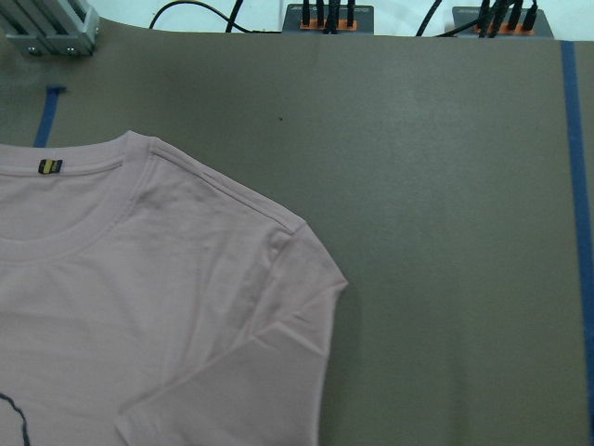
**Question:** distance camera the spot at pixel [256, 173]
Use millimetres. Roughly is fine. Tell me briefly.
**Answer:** Approximately 329 mm.

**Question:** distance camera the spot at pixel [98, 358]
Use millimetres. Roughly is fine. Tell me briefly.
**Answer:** Approximately 297 mm.

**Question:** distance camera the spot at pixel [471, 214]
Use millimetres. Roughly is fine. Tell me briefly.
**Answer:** Approximately 309 mm.

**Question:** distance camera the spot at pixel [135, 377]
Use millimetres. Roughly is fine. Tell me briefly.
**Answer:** Approximately 292 mm.

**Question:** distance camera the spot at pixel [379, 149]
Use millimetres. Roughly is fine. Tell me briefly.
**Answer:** Approximately 328 mm.

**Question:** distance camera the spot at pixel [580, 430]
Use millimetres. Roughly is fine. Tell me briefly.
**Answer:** Approximately 265 mm.

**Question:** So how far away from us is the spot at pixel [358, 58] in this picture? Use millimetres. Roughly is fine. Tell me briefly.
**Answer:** About 352 mm from the camera.

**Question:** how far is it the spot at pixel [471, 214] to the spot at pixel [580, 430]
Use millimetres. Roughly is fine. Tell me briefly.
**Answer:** Roughly 151 mm.

